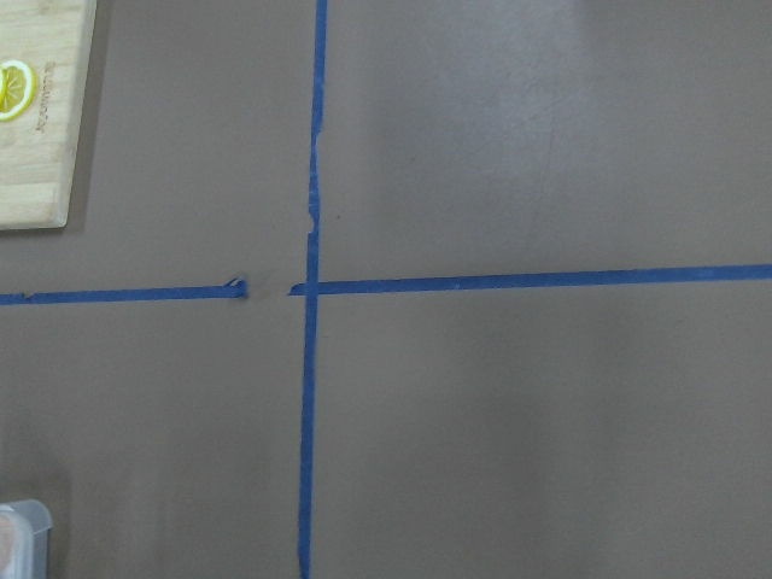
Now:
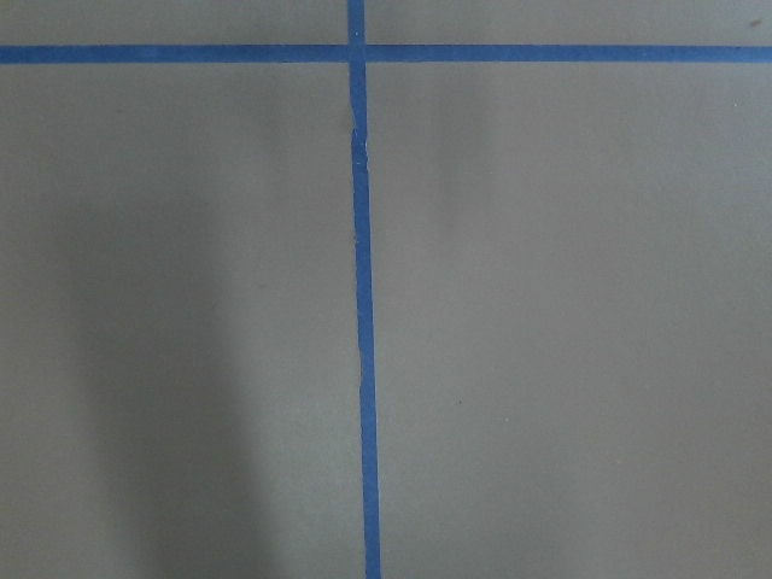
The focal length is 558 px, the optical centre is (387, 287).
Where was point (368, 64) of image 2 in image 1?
out of view
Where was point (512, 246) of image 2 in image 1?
out of view
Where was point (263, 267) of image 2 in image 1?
out of view
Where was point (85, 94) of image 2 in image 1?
[646, 308]
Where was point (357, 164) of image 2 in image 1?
out of view
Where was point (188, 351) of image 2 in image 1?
[747, 552]
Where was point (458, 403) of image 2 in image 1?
out of view
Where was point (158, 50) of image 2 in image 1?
[711, 270]
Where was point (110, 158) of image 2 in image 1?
[668, 362]
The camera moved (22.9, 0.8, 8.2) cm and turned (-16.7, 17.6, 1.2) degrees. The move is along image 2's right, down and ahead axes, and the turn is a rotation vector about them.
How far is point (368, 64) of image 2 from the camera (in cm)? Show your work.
Match in image 1: out of view, so can't triangulate
Depth by eye: about 33.7 cm
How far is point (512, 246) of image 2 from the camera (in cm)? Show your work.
Match in image 1: out of view, so can't triangulate
Depth by eye: about 35.9 cm
